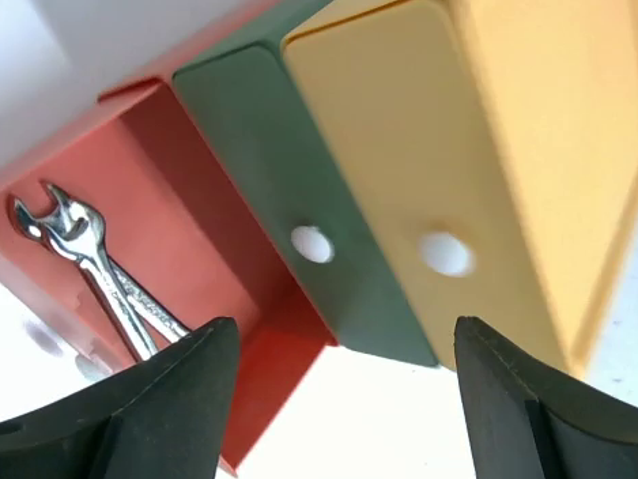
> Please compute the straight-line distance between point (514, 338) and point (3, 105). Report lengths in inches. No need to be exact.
approx 10 in
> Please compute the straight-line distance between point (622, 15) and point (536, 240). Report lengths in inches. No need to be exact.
approx 6 in
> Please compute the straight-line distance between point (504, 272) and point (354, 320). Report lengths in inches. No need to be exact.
approx 4 in
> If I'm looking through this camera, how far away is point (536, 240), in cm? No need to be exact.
The depth is 19 cm.
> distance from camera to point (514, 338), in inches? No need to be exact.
Close to 8 in.
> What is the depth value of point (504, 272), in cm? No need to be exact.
20 cm or so.
